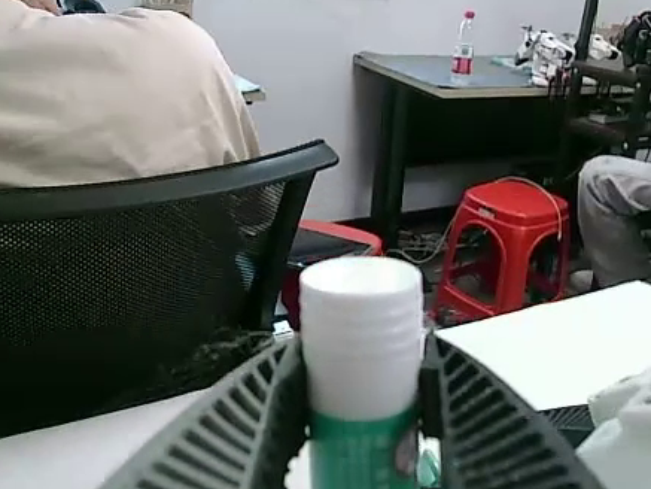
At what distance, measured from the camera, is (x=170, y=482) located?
96 mm

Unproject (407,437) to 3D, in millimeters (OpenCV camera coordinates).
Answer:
(14, 34, 120)

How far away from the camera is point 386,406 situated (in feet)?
0.38

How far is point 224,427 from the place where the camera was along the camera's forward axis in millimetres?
105

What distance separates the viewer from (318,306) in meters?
0.12

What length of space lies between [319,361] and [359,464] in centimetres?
1.9

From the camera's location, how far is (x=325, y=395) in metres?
0.12

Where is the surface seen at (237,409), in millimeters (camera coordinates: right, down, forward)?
(-14, 26, 109)

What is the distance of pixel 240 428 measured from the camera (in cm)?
10.5

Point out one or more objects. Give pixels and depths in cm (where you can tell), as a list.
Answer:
- glue stick (362, 300): 11.4 cm
- black mesh chair (70, 294)

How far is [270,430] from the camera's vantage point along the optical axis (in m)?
0.11

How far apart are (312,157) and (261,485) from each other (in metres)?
0.59

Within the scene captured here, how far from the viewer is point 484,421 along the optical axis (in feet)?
0.35

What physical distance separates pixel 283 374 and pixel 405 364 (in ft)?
0.07
